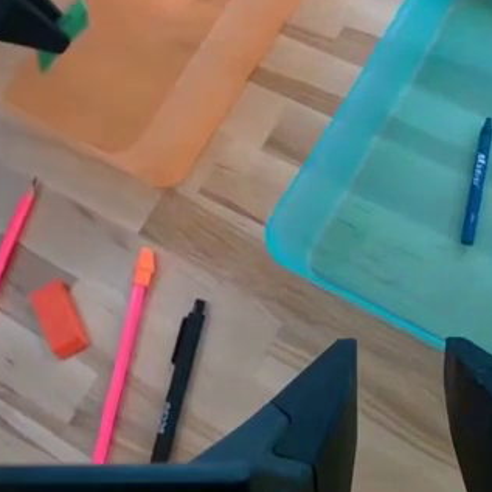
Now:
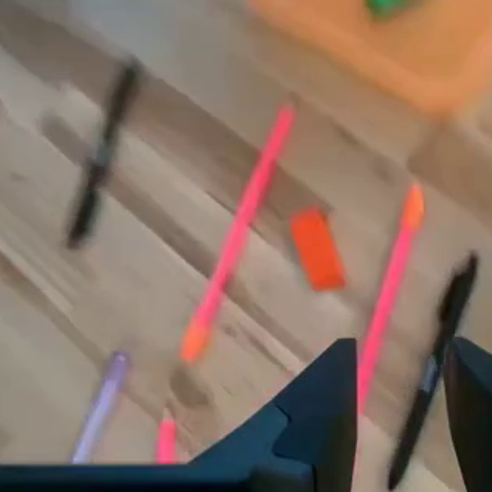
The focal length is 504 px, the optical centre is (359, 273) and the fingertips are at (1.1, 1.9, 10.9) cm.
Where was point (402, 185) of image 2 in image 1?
[135, 249]
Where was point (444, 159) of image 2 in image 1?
[171, 221]
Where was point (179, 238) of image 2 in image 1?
out of view
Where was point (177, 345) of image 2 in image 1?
out of view
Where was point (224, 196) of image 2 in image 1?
out of view
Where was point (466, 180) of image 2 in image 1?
[191, 238]
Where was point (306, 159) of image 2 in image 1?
[49, 237]
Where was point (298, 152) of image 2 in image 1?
[41, 232]
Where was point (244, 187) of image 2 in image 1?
out of view
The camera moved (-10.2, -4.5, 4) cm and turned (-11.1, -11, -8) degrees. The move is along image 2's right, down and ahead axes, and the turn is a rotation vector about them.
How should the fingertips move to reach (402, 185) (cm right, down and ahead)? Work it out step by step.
Match in image 1: (135, 249)
Lens distortion: small
Corrected for the turn = (135, 249) rotated by (11.1, 11, 8) degrees = (250, 130)
Disparity in x = 250 - 402 = -152 px
Pixels from centre = 250 - 359 = -109 px
Depth = (focal length * move right - pixels from centre * move ahead) / disparity = (504 * (-10.2) - (-109) * 4) / (-152) = (-5140.8 - (-436)) / (-152) = -4704.8 / (-152) = 31.0 cm
Right of the camera = (x - centre x) * depth / focal length = (402 - 359) * 31.0 / 504 = 2.6 cm
Down from the camera = (y - centre y) * depth / focal length = (185 - 273) * 31.0 / 504 = -5.4 cm
From the fingertips = (right, down, depth) - fingertips = (2.6, -5.4, 31.0) - (1.1, 1.9, 10.9) = (1.5, -7.3, 20.1) cm
Would closing now pinch that exact spot? no
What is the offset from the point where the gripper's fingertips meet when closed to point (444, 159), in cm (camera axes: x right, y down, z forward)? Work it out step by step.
Match in image 1: (171, 221)
Lens distortion: small
Corrected for the turn = (171, 221) rotated by (11.1, 11, 8) degrees = (285, 105)
Disparity in x = 285 - 444 = -159 px
Pixels from centre = 285 - 359 = -74 px
Depth = (focal length * move right - pixels from centre * move ahead) / disparity = (504 * (-10.2) - (-74) * 4) / (-159) = (-5140.8 - (-296)) / (-159) = -4844.8 / (-159) = 30.5 cm
Right of the camera = (x - centre x) * depth / focal length = (444 - 359) * 30.5 / 504 = 5.1 cm
Down from the camera = (y - centre y) * depth / focal length = (159 - 273) * 30.5 / 504 = -6.9 cm
From the fingertips = (right, down, depth) - fingertips = (5.1, -6.9, 30.5) - (1.1, 1.9, 10.9) = (4.0, -8.8, 19.6) cm
Would closing now pinch that exact spot? no
